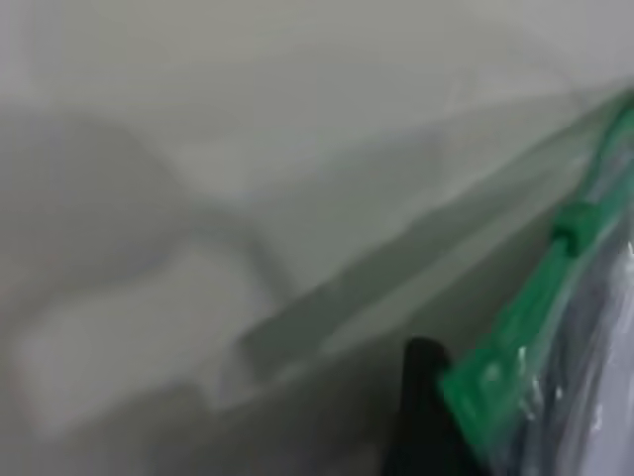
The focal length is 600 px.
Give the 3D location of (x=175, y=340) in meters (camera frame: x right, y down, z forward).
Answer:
(-0.026, 0.017, 0.106)

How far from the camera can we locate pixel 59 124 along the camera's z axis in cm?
9.6

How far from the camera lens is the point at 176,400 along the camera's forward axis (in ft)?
0.35

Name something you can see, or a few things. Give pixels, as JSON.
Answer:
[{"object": "small slider", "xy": [575, 223]}, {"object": "green strip", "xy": [505, 367]}]

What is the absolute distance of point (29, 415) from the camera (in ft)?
0.30

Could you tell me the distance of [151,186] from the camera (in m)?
0.10

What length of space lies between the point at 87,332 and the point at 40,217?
2.0cm

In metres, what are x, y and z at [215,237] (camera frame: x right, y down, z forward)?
(-0.020, -0.001, 0.110)

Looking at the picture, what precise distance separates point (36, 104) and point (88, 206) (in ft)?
0.06

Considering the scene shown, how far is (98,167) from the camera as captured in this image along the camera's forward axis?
0.10m

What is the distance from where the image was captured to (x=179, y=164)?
0.11 m

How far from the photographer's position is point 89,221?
0.323 feet

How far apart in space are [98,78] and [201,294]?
40 millimetres

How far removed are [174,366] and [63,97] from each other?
0.05 m

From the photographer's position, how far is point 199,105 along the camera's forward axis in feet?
0.36
